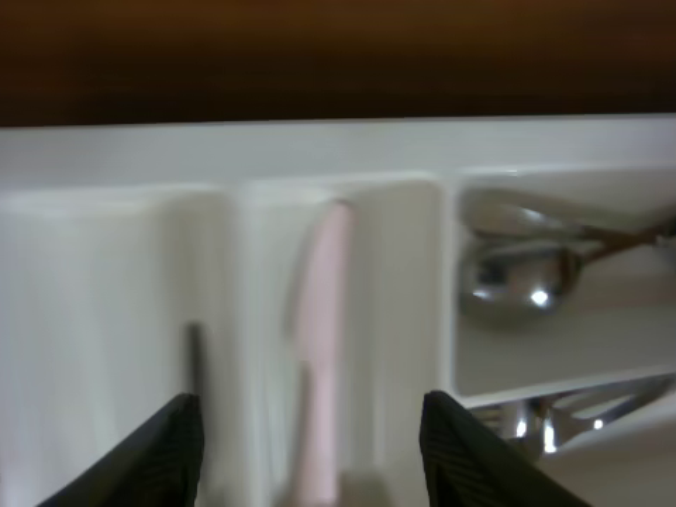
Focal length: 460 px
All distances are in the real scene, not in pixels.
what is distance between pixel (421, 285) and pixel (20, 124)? approx. 6.9in
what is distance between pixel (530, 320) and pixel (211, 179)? approx. 7.1in
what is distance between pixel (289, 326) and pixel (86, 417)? approx. 4.0in
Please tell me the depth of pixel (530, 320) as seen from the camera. approx. 9.6in
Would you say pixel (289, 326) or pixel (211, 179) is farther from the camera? pixel (289, 326)
